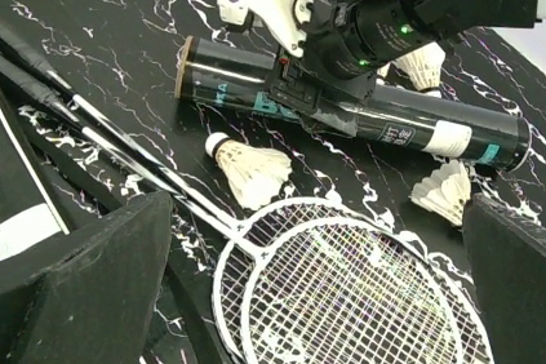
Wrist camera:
To measure how far the shuttlecock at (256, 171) is from the gripper, holding the tape's zero end at the gripper, which way would the tape run as seen from the camera, left or right?
(A) right (B) left
Answer: B
Measuring in pixels up from the bottom edge of the photo, is the shuttlecock at a greater height than the tube?
(A) no (B) yes
Answer: A
When handing tools across in bottom-to-top image order, which of the shuttlecock or the tube passes over first?
(A) the shuttlecock (B) the tube
Answer: A
If I nudge the tube horizontally to increase its separation from the gripper, does it move left or right?
(A) right (B) left
Answer: B
